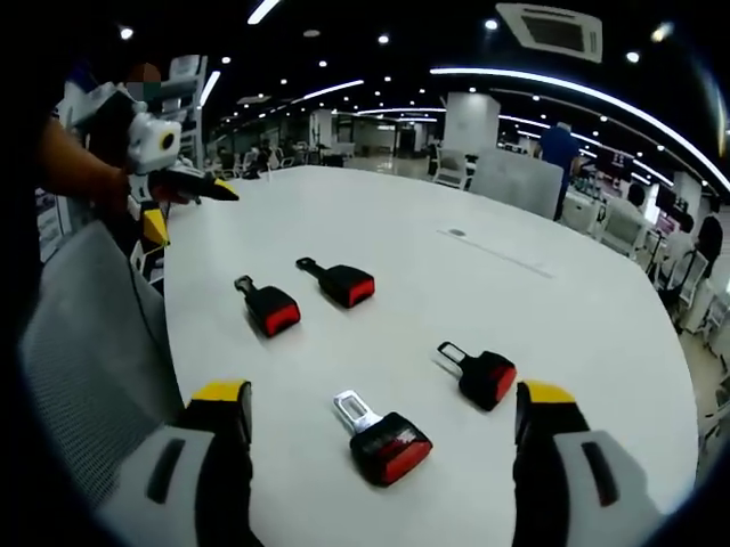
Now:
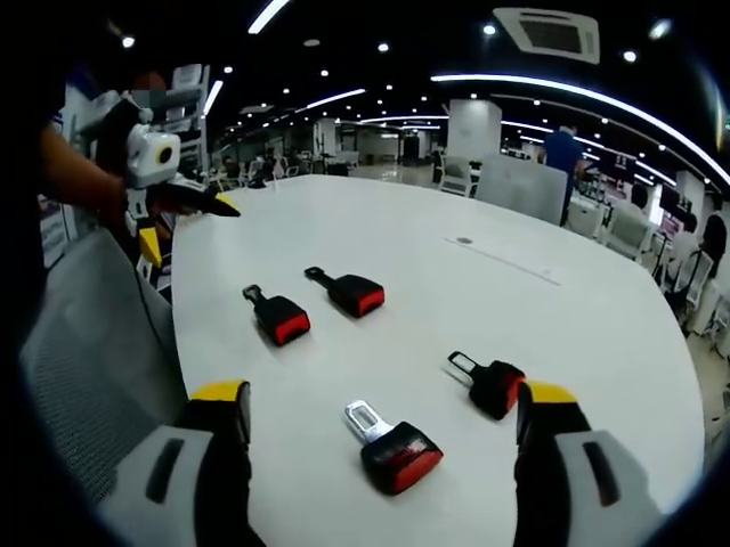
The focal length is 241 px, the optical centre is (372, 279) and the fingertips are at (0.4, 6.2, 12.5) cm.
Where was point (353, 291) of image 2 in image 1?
[344, 281]
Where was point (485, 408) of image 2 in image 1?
[475, 399]
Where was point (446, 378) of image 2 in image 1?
[436, 369]
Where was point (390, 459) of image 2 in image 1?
[379, 450]
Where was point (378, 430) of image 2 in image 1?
[367, 420]
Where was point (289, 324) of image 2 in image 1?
[279, 314]
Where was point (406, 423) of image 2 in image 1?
[395, 413]
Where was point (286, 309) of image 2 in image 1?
[277, 299]
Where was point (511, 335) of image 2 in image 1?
[502, 327]
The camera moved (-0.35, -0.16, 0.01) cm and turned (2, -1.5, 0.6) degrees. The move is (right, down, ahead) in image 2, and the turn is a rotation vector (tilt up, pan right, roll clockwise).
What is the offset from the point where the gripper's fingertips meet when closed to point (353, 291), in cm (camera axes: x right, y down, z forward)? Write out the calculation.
In image 1: (344, 281)
Lens distortion: small
With the camera's turn undone = (344, 281) rotated by (-2, 1.5, -0.6) degrees = (350, 290)
Disparity in x = 350 - 353 = -3 px, too small to triangulate
Estimated depth ~ 30.5 cm
Right of the camera = (x - centre x) * depth / focal length = (353 - 372) * 30.5 / 241 = -2.4 cm
Down from the camera = (y - centre y) * depth / focal length = (291 - 279) * 30.5 / 241 = 1.5 cm
Offset = (right, down, depth) - fingertips = (-2.4, 1.5, 30.5) - (0.4, 6.2, 12.5) = (-2.8, -4.7, 18.0) cm
Between the fingers? no
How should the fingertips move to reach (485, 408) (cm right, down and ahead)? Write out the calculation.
In image 1: (475, 399)
Lens distortion: too large to triangulate
Estimated depth ~ 18.1 cm
Right of the camera ~ 10.3 cm
Down from the camera ~ 11.9 cm
Offset = (right, down, depth) - fingertips = (10.3, 11.9, 18.1) - (0.4, 6.2, 12.5) = (9.9, 5.7, 5.6) cm
Between the fingers? no
